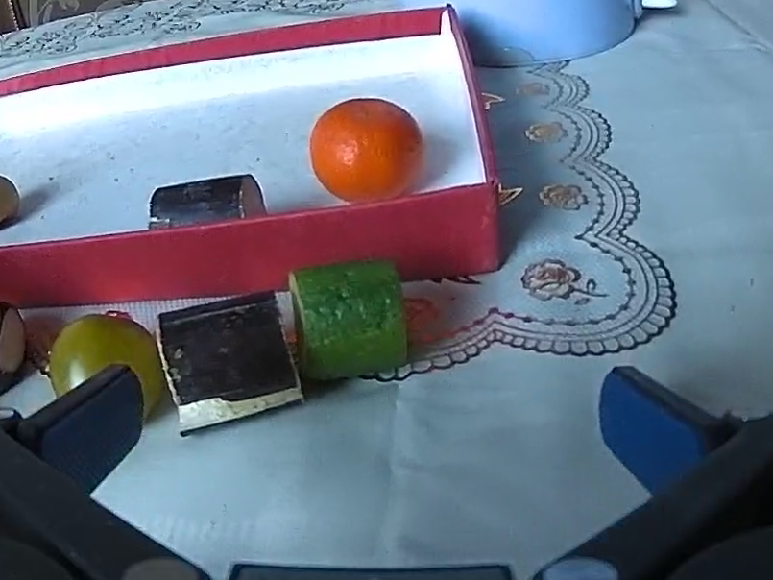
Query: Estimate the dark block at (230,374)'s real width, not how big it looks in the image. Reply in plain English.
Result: Looks like 33 millimetres.
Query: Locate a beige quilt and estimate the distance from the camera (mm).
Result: I can't see the beige quilt here.
